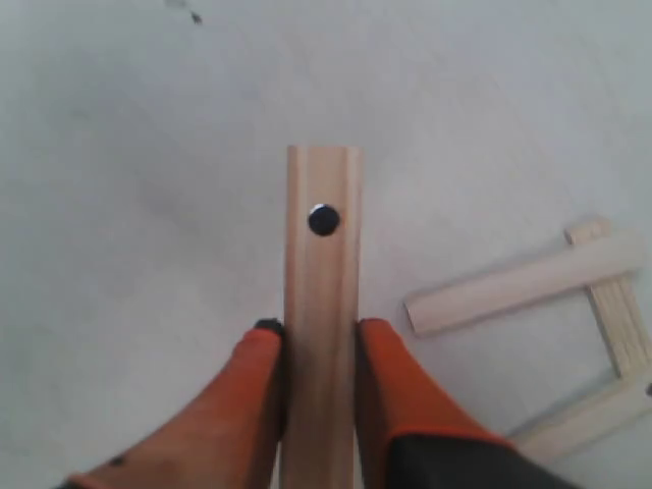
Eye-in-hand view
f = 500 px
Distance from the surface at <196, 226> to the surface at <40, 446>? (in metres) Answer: 0.125 metres
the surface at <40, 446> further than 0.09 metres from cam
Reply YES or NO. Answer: YES
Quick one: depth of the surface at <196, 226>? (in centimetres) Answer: 21.7 centimetres
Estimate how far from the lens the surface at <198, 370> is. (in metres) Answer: 0.230 metres
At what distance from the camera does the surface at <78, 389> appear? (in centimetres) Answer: 22.7 centimetres
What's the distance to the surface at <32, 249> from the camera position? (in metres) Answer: 0.213 metres
